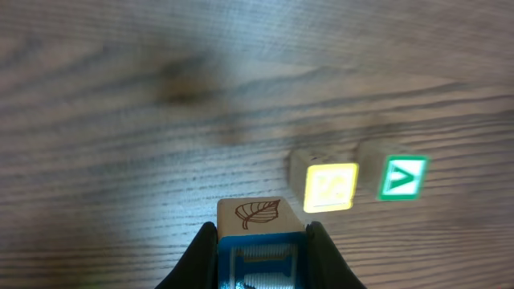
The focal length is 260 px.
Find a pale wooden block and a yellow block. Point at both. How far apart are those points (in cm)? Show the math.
Pale wooden block: at (250, 216), depth ~ 10.0 cm
Yellow block: at (331, 184), depth ~ 14.9 cm
Difference in the image plane ~ 4.5 cm
Depth difference = 14.9 - 10.0 = 4.9 cm
Distance = sqrt(difference in the image plane**2 + depth difference**2) = sqrt(4.5**2 + 4.9**2) = 6.7 cm
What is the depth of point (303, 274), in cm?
8.9
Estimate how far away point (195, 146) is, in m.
0.158
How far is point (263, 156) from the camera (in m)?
0.168
